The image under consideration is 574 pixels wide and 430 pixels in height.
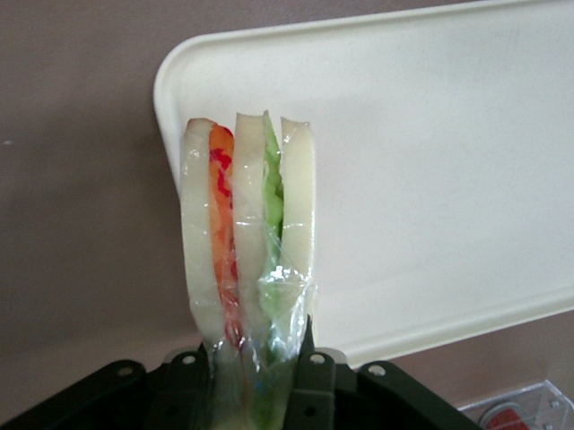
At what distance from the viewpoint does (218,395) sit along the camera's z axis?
12.0 centimetres

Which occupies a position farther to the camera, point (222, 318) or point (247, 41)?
point (247, 41)

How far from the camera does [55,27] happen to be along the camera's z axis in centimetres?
17.6

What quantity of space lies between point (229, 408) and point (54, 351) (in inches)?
7.92

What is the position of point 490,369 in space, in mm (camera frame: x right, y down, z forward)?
(208, 156, 359)

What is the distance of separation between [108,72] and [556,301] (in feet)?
1.373

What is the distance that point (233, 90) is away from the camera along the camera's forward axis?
0.204 m

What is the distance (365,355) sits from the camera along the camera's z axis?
0.307m

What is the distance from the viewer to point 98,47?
183mm

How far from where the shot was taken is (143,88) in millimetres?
195

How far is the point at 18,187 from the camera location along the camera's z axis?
20.2cm

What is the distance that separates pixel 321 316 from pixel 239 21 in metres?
0.217

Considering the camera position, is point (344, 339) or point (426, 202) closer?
point (426, 202)

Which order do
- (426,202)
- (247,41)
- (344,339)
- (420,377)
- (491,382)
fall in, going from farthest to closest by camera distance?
(491,382) > (420,377) > (344,339) > (426,202) > (247,41)

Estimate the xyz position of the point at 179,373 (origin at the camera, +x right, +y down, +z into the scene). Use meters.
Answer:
(-0.035, 0.049, 0.109)

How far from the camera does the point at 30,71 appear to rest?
18.1 centimetres

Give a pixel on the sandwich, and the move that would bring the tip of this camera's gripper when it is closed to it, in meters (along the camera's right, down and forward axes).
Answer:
[247,234], offset (-0.001, -0.048, -0.051)

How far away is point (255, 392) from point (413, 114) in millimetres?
198
